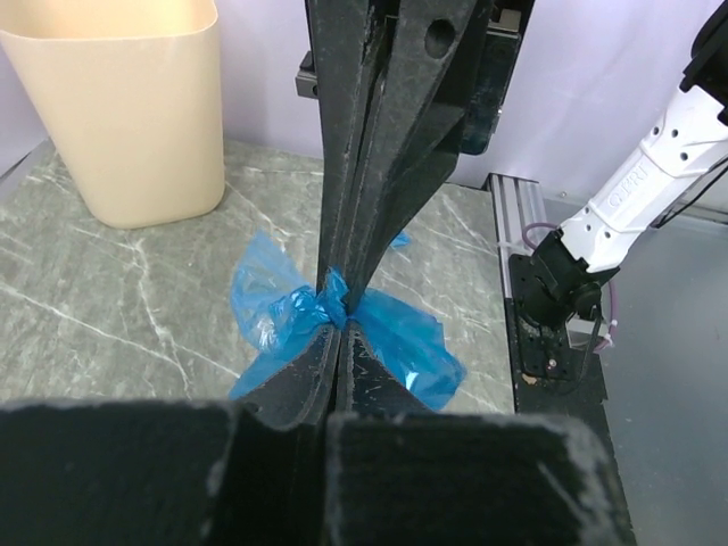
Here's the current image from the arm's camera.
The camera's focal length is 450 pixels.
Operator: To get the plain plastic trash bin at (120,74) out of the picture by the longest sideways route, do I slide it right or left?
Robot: Right.
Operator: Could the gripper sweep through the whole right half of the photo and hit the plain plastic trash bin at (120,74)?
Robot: No.
